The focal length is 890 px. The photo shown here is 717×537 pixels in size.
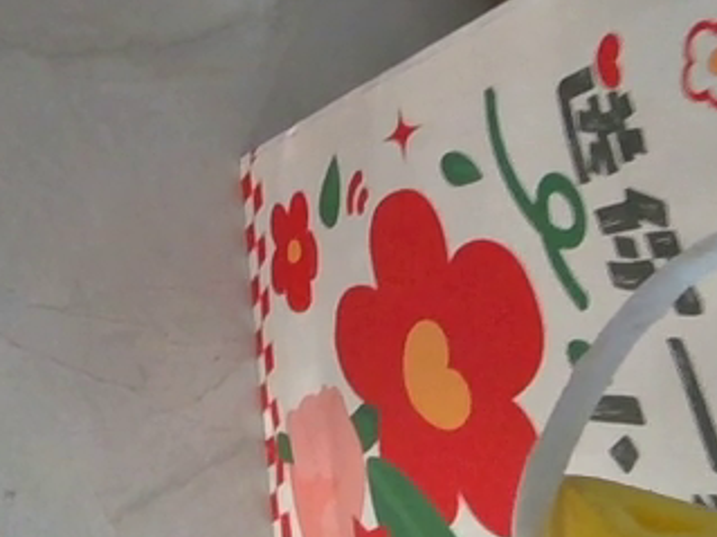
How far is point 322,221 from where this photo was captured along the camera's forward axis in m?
0.328

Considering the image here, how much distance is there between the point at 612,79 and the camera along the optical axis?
20.6cm

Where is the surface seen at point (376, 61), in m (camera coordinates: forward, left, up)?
(0.440, -0.009, 0.103)

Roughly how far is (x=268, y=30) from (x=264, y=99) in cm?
3.5

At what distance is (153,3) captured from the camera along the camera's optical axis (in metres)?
0.377

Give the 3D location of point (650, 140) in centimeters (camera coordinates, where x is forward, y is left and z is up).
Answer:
(20.0, -6.2, 2.8)

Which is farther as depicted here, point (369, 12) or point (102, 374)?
point (369, 12)

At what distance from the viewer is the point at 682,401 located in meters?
0.194

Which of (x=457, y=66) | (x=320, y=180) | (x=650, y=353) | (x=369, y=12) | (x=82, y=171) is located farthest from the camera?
(x=369, y=12)

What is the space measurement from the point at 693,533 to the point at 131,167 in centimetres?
31.4

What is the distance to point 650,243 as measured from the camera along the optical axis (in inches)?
8.01

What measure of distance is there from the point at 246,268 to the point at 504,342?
6.55 inches

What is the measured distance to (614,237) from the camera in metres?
0.212

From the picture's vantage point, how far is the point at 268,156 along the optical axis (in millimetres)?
363

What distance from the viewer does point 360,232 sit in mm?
306

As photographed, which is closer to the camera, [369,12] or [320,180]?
[320,180]

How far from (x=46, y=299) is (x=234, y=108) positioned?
0.400 feet

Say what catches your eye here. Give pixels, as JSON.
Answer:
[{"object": "handle", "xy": [542, 459]}]
